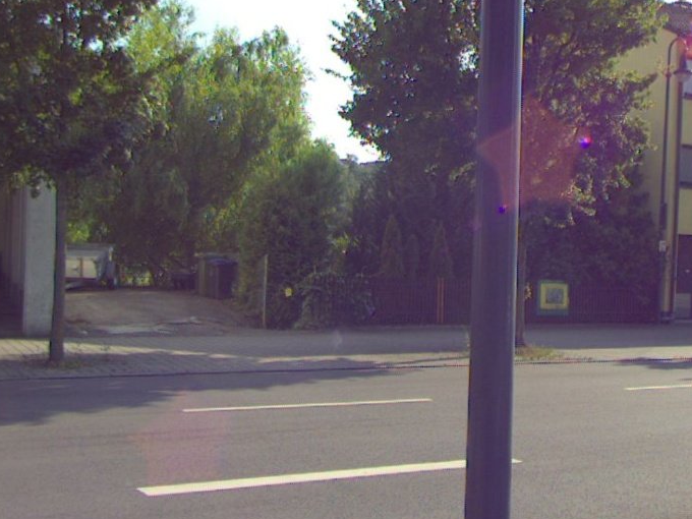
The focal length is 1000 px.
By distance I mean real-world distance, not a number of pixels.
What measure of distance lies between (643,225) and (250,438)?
62.5 ft

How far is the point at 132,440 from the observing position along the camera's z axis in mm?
8288

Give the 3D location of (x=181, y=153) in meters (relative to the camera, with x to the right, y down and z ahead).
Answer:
(-4.45, -2.77, 27.73)

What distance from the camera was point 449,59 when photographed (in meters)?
17.1

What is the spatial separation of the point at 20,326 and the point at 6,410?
822 cm

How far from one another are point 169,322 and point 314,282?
3232mm

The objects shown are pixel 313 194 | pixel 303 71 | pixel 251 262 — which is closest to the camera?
pixel 251 262

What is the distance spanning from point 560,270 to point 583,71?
6755 mm

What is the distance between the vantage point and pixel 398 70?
18711mm

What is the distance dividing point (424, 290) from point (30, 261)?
8.72 metres

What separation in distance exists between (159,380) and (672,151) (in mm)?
16974

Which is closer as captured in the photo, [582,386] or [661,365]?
[582,386]

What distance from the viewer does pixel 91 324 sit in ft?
59.9

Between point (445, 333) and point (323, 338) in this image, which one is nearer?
point (323, 338)

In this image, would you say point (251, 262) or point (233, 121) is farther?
point (233, 121)

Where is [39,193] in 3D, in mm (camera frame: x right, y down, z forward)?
(-5276, -1095, 17714)

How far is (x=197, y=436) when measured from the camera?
8488 millimetres

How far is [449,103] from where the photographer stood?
16860 mm

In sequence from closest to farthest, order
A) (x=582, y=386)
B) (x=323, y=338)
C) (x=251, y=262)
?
1. (x=582, y=386)
2. (x=323, y=338)
3. (x=251, y=262)

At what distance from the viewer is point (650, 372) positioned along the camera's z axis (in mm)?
14004

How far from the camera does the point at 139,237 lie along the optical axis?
2893cm

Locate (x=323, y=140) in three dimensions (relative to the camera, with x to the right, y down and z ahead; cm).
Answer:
(-57, -294, 2607)

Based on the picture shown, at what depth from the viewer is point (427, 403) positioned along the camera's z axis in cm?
1053
